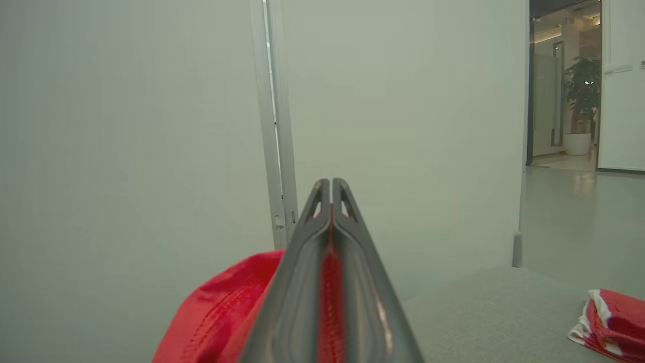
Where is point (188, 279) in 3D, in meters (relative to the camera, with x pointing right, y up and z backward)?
(-0.315, -0.250, -0.573)

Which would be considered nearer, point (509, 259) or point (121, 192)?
point (121, 192)

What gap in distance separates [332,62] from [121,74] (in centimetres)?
47.6

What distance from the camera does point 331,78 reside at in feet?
2.154

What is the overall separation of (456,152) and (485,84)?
26.7 cm

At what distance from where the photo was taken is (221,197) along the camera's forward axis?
1.921 feet

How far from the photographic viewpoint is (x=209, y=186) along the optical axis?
1.879 ft

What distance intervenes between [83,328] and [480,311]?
804mm

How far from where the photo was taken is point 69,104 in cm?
45.8

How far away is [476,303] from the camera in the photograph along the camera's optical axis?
1.479ft

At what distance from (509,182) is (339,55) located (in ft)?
2.805

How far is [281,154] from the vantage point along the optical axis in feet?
2.086

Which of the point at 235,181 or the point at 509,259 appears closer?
the point at 235,181

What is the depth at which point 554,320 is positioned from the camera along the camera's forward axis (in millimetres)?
387

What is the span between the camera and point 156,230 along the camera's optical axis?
53.9cm

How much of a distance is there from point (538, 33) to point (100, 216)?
5242 millimetres

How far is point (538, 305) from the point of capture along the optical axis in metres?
0.429

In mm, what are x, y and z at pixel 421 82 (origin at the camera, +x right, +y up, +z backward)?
(307, 283, -765)

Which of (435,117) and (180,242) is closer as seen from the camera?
(180,242)

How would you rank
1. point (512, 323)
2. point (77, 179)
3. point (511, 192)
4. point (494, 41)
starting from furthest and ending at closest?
1. point (511, 192)
2. point (494, 41)
3. point (77, 179)
4. point (512, 323)

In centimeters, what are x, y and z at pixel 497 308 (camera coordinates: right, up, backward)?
(31.6, -24.3, -43.3)

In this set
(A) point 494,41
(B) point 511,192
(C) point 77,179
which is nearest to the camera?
(C) point 77,179

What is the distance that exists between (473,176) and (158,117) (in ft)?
3.263
